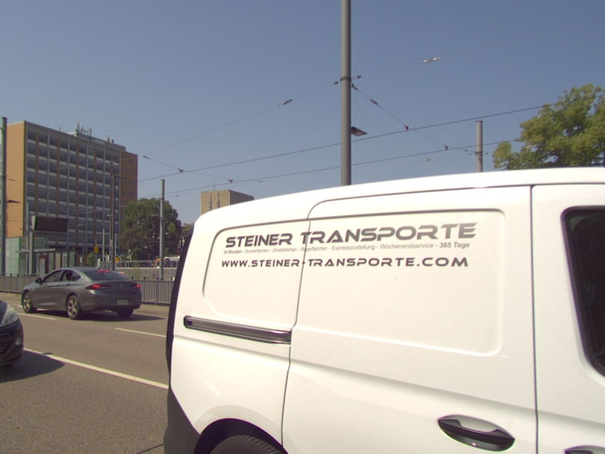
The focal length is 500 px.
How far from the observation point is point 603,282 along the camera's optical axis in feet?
5.15

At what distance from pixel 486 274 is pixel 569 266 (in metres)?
0.23

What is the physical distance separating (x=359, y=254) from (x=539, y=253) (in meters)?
0.65

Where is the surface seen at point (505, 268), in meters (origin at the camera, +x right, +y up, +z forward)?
(0.67, -0.13, 1.74)

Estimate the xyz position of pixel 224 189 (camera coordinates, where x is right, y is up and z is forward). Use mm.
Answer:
(-415, 191, 2622)

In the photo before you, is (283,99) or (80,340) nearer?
(283,99)

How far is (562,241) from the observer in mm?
1634

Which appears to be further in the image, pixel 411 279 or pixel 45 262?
pixel 45 262

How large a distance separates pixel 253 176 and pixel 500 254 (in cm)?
124

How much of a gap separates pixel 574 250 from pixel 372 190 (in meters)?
0.76

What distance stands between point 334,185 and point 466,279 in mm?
786

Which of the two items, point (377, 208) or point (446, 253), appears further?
point (377, 208)

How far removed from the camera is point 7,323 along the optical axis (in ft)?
19.9

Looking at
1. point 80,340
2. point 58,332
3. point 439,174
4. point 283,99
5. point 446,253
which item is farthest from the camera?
point 58,332

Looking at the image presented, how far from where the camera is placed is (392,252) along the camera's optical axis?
6.24ft

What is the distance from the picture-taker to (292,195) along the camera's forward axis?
2.37m

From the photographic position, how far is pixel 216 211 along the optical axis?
263 centimetres

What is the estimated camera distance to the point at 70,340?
910 centimetres

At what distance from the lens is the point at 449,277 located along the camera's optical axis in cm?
172

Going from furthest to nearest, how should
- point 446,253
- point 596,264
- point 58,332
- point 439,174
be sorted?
point 58,332 → point 439,174 → point 446,253 → point 596,264

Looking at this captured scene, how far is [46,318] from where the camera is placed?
13.5 meters

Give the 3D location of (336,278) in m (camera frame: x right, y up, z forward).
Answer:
(0.13, -0.20, 1.97)

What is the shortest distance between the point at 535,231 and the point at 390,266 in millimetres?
473
